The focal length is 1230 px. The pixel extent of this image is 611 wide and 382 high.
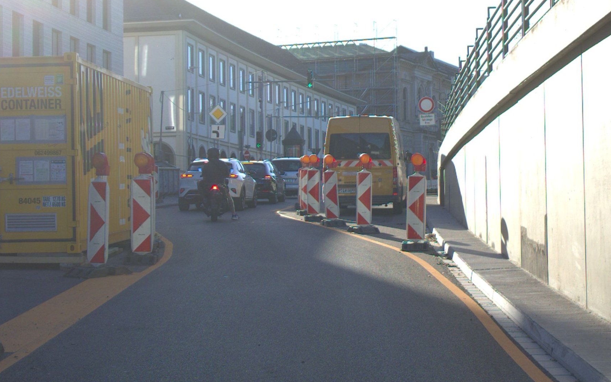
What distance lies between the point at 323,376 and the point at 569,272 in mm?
4398

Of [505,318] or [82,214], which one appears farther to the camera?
[82,214]

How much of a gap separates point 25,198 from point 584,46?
26.8 ft

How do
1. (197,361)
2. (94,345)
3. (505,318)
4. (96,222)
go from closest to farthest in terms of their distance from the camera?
(197,361) → (94,345) → (505,318) → (96,222)

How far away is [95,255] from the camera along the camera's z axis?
15.1m

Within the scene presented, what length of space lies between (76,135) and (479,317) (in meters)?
6.55

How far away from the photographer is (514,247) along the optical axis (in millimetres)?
16549

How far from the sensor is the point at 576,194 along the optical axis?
38.5 ft

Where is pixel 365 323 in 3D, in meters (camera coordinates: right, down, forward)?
(0.55, 1.21, 11.30)

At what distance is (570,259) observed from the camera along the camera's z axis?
476 inches

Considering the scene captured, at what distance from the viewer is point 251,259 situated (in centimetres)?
1787

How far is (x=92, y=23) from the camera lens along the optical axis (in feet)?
205

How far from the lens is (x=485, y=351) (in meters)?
9.72

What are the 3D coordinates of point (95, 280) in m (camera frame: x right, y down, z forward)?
(-2.53, 1.07, 14.85)

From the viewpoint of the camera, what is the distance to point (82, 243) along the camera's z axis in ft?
51.9

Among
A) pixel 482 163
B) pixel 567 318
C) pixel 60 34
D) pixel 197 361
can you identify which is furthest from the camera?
pixel 60 34

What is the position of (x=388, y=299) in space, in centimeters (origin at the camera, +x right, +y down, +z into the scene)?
(89, 115, 1315)

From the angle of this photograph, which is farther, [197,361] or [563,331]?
[563,331]

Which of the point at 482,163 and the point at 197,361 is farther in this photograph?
the point at 482,163

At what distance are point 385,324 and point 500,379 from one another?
8.85ft

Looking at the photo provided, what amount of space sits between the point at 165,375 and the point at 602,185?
13.8 feet

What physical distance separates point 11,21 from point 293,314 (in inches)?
1713

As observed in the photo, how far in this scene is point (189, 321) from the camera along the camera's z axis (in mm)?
11360
